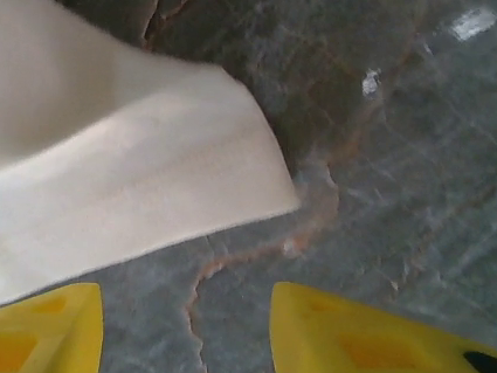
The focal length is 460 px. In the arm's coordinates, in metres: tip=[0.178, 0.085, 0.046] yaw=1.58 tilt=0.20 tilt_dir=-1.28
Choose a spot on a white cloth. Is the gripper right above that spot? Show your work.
White cloth: pixel (71, 156)
Going straight down, the gripper lands at: (211, 201)
Gap right in the image ≈ -0.037 m
Gap up in the image ≈ 0.011 m
Image right, in the arm's axes = (cos(yaw), sin(yaw)) = (cos(1.58), sin(1.58)) = (-0.009, 1.000)
Image up, in the arm's axes = (-sin(yaw), cos(yaw)) = (-1.000, -0.009)
Move = gap right × image right + gap up × image up = -0.037 × (-0.009, 1.000) + 0.011 × (-1.000, -0.009) = (-0.011, -0.037) m
Goal = tip + move = (0.178, 0.085) + (-0.011, -0.037) = (0.167, 0.048) m
Length of the move = √((-0.011)² + (-0.037)²) = 0.039 m
Lined up (within 0.02 m)? 0.039 ≥ 0.02, so no
